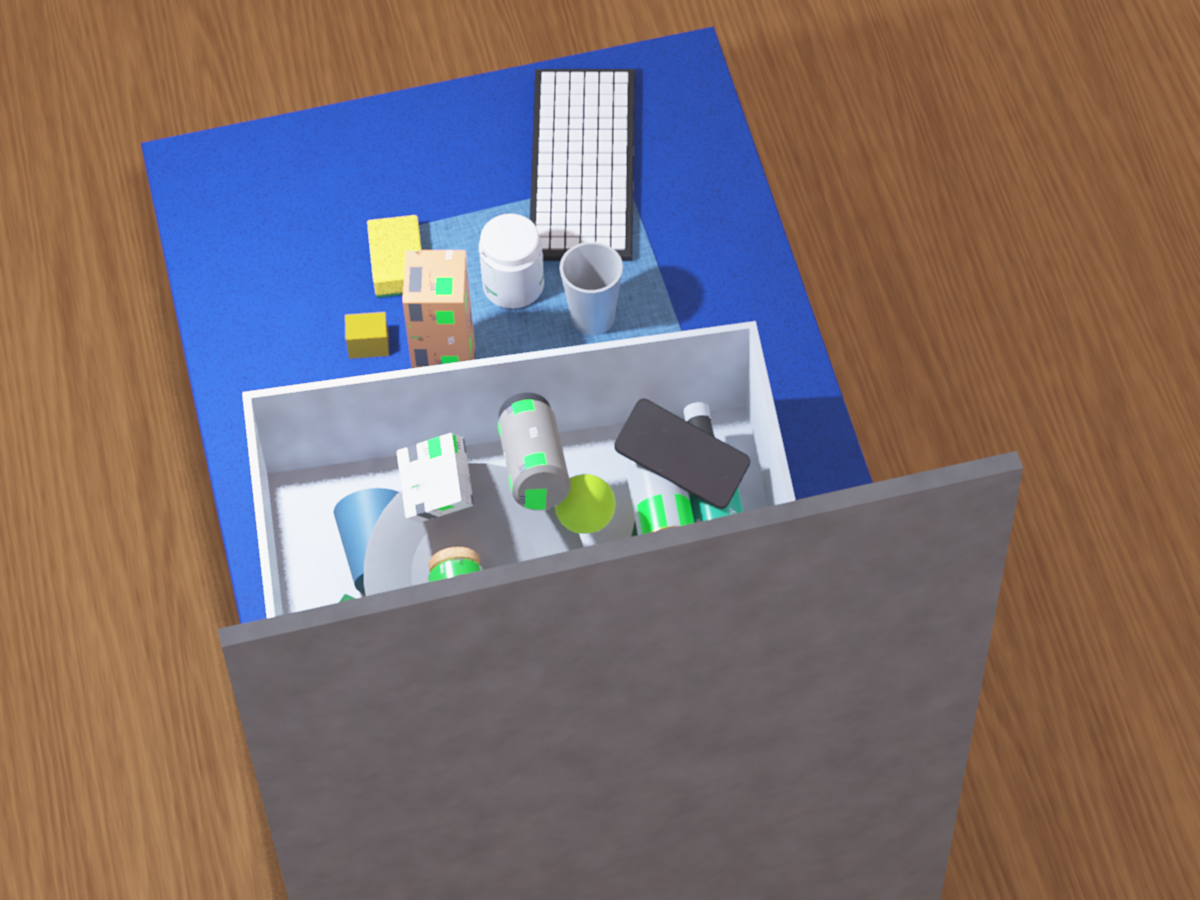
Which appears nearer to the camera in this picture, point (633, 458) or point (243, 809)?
point (633, 458)

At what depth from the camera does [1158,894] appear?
404.9 centimetres

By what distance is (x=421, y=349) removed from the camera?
11.569ft

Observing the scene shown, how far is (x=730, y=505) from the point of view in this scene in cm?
343.5

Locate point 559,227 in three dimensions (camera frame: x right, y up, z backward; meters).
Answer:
(-0.051, 0.279, -3.729)

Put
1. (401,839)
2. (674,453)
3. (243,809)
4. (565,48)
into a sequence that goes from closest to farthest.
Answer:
1. (401,839)
2. (674,453)
3. (243,809)
4. (565,48)

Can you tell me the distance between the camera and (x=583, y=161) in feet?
12.426

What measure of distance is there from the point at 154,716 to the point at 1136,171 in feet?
5.783

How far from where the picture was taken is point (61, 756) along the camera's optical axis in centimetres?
419.3

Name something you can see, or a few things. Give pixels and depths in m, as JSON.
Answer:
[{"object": "jar", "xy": [533, 452], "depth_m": 3.333}, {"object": "phone", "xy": [682, 453], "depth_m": 3.428}]

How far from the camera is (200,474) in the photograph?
14.562ft

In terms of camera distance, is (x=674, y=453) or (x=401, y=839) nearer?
(x=401, y=839)

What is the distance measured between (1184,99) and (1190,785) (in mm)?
1223

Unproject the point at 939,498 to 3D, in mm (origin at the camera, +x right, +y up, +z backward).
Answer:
(329, -47, -2881)

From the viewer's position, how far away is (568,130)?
12.516 ft

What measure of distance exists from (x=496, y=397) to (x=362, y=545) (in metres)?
0.244

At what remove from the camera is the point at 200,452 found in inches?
175.56

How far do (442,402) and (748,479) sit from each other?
377 millimetres
